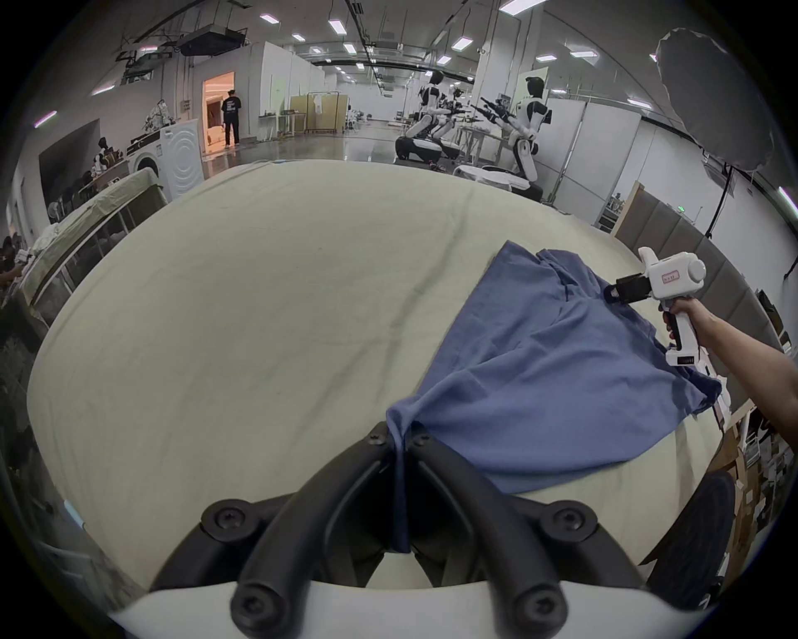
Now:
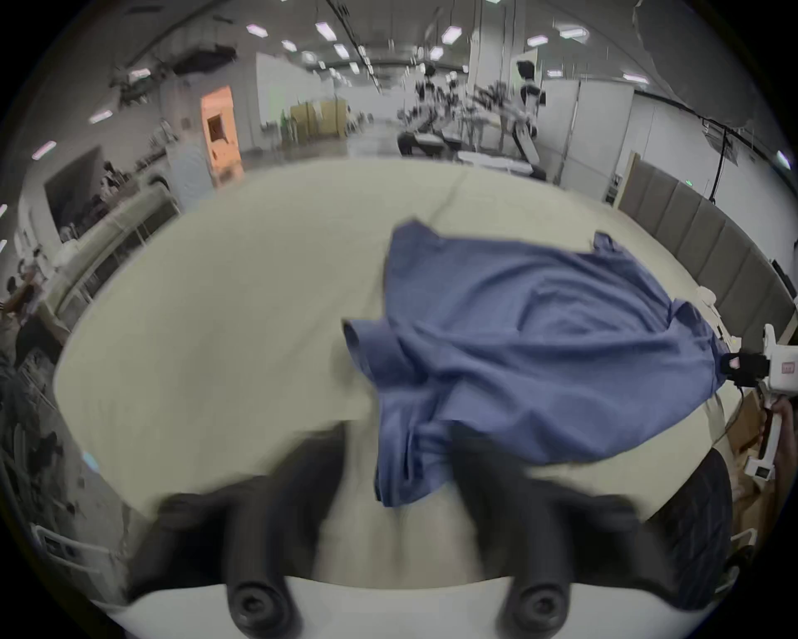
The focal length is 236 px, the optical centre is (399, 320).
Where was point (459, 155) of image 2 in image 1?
[461, 167]
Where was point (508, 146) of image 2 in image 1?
[506, 159]
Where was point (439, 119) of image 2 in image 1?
[439, 126]
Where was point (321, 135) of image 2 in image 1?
[318, 130]
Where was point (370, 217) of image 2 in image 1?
[374, 242]
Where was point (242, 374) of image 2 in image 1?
[228, 464]
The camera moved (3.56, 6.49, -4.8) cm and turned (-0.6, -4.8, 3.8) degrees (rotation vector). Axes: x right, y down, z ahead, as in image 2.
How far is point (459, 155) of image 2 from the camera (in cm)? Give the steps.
In image 1: (461, 167)
Lens distortion: too large to triangulate
Depth ≈ 117.1 cm
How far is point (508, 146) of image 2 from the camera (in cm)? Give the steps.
In image 1: (506, 159)
Lens distortion: too large to triangulate
Depth ≈ 339.0 cm
